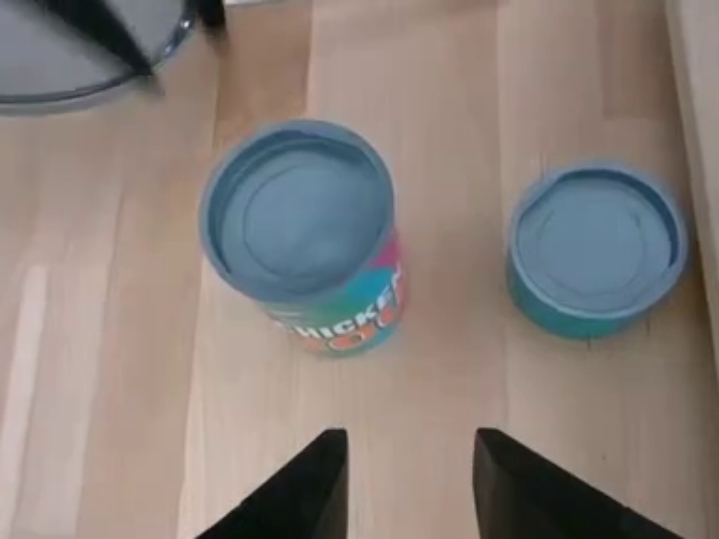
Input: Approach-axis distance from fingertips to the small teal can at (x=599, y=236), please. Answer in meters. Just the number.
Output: 0.141
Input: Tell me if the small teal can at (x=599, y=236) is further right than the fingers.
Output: yes
